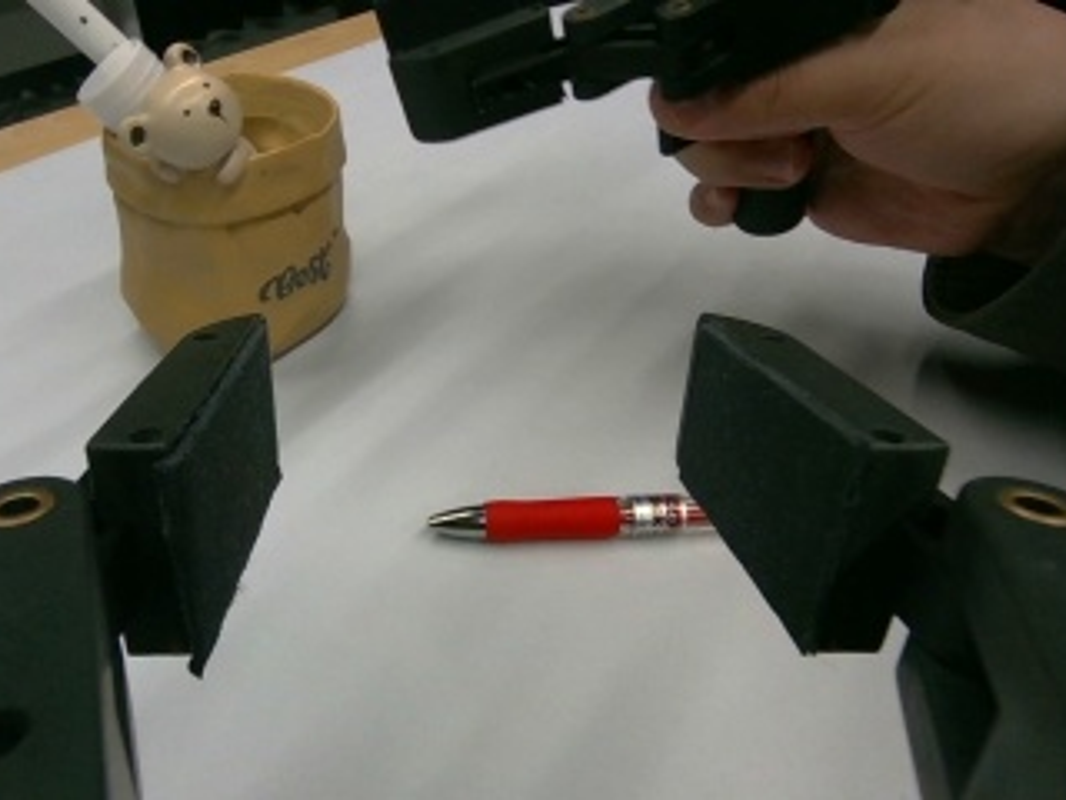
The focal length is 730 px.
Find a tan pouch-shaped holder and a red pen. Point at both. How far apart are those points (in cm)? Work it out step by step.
Tan pouch-shaped holder: pixel (234, 248), depth ~ 22.7 cm
Red pen: pixel (637, 515), depth ~ 20.8 cm
Difference across the image ~ 14.6 cm
Depth difference = 22.7 - 20.8 = 1.9 cm
Distance = sqrt(difference across the image**2 + depth difference**2) = sqrt(14.6**2 + 1.9**2) = 14.7 cm
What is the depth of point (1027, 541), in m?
0.07
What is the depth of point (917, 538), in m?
0.07
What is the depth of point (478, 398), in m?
0.26
